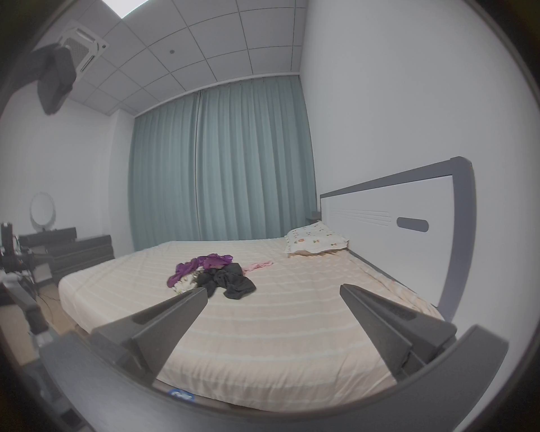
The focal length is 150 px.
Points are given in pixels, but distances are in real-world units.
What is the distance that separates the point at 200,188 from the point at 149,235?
1.36 m

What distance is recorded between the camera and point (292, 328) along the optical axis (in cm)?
36.6

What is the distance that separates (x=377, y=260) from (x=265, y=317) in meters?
0.59

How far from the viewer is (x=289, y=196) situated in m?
1.96

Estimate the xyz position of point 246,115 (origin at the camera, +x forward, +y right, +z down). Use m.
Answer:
(1.886, -0.343, -1.494)

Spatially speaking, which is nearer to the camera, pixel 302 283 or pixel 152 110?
pixel 302 283

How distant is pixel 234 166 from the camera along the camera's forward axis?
1950 mm

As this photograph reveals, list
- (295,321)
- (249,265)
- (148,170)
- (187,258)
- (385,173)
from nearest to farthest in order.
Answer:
1. (295,321)
2. (385,173)
3. (249,265)
4. (187,258)
5. (148,170)

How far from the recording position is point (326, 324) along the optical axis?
1.178 ft

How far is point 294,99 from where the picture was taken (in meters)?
1.81

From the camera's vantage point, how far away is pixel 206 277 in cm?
64.9

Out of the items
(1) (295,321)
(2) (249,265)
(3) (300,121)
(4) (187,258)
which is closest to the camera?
(1) (295,321)

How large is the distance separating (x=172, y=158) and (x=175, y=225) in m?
1.09

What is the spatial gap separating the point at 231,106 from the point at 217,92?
0.44m

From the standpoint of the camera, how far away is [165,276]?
726mm

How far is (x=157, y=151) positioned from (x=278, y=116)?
2101 mm

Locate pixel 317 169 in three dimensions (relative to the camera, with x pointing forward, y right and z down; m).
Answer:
(1.725, 0.600, -0.593)

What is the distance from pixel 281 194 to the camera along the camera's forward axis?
1949 millimetres

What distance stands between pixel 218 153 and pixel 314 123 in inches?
53.41

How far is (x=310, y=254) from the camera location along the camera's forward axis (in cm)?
96.9

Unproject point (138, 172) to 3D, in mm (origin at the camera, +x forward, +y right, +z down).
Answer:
(2074, -2431, -818)

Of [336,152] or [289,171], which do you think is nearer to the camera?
[336,152]
